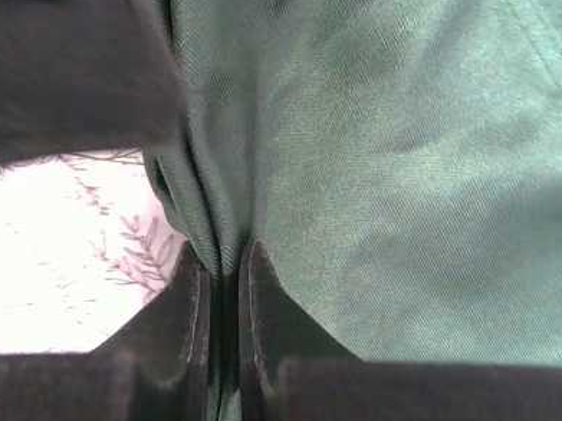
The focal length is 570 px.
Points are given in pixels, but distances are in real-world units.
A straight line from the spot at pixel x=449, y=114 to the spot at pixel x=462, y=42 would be 1.8 cm long.
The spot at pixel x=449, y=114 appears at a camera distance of 14.8 cm.
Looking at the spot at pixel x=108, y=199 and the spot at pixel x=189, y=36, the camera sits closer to the spot at pixel x=189, y=36.
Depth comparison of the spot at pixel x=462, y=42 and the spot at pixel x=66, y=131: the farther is the spot at pixel x=462, y=42.
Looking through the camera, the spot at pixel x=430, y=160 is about 15.1 cm away.
